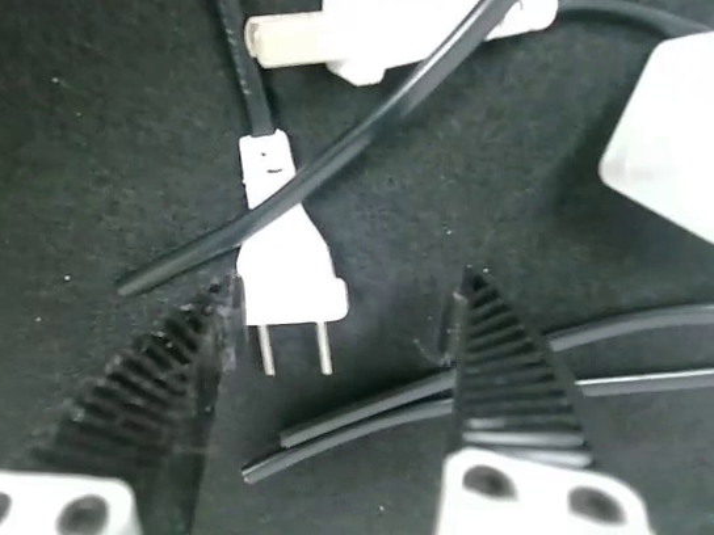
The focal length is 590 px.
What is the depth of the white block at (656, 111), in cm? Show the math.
Actual size: about 3.1 cm
Edge pixels: (656, 46), (656, 214)
Apparent size = 214 - 46 = 168 px
Distance = focal length * actual size / apparent size = 590 * 3.1 / 168 = 10.9 cm
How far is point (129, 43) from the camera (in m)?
0.11
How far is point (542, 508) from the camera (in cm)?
7.1
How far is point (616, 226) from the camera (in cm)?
12.5
